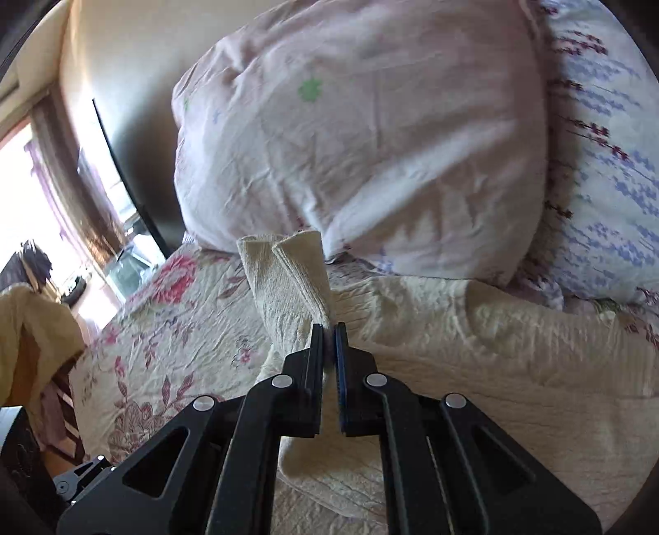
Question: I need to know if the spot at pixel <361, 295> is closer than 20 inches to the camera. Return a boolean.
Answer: true

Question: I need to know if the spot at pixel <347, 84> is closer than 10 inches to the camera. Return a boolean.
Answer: true

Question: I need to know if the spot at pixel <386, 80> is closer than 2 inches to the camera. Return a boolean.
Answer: false

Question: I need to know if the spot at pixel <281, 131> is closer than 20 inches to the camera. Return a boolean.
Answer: true

